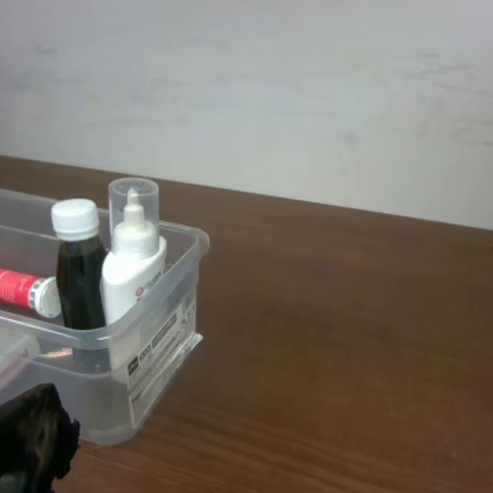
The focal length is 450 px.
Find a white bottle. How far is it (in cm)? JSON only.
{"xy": [133, 267], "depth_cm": 28.2}
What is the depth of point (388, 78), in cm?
55.3
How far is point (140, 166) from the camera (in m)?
0.697
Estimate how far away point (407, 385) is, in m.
0.339
